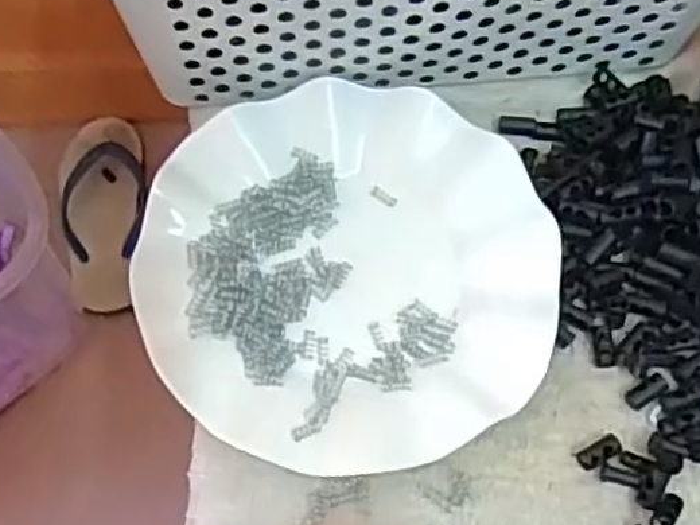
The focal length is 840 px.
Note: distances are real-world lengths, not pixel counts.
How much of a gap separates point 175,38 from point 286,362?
0.150 metres

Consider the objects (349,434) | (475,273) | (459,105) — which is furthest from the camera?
(459,105)

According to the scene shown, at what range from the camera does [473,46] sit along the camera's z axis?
15.97 inches

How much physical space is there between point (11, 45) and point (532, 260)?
2.550 ft

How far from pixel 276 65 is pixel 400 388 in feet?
0.532

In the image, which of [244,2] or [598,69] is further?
[598,69]

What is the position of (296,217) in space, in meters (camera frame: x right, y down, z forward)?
(-0.025, -0.021, 0.398)

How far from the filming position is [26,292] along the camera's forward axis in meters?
0.883

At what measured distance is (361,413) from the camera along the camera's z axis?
1.172ft

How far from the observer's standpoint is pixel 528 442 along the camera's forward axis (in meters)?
0.363

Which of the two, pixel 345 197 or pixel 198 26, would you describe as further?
pixel 345 197

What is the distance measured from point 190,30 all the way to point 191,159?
0.060m

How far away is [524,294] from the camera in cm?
37.5

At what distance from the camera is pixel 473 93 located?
431 millimetres

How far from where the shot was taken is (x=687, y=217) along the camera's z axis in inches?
14.91

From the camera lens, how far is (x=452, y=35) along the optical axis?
389mm

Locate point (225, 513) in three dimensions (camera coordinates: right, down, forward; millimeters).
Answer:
(-52, 104, 350)

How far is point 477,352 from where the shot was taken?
0.368m

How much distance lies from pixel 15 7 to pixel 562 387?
80.3 cm

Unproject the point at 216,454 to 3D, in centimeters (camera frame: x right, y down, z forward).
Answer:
(-5.7, 8.1, 35.8)

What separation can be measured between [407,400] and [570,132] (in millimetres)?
157

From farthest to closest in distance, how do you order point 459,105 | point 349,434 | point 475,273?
point 459,105
point 475,273
point 349,434
